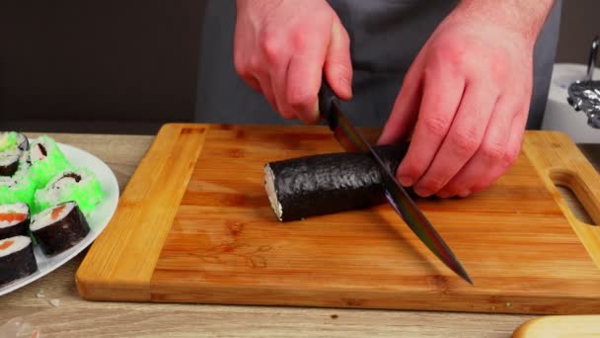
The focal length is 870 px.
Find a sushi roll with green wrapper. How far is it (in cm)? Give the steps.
Pixel: (71, 191)
Edge pixels: (35, 196), (101, 187)
Apparent size = √((101 − 35)² + (196 − 187)²) = 67 px
Actual size ≈ 5.5 cm
Distance = focal length × actual size / apparent size = 870 × 5.5 / 67 = 71.4 cm
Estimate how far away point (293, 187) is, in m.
0.718
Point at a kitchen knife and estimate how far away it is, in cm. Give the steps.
Pixel: (388, 180)
Edge pixels: (319, 91), (471, 283)
Apparent size = √((471 − 319)² + (283 − 91)²) = 245 px
Actual size ≈ 20.0 cm
Distance = focal length × actual size / apparent size = 870 × 20.0 / 245 = 71.0 cm
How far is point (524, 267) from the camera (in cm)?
66.9
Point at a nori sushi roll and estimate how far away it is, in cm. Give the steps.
Pixel: (328, 182)
Edge pixels: (267, 195), (397, 167)
Apparent size = √((397 − 267)² + (195 − 167)²) = 133 px
Actual size ≈ 11.0 cm
Distance = focal length × actual size / apparent size = 870 × 11.0 / 133 = 72.0 cm
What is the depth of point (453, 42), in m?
0.733
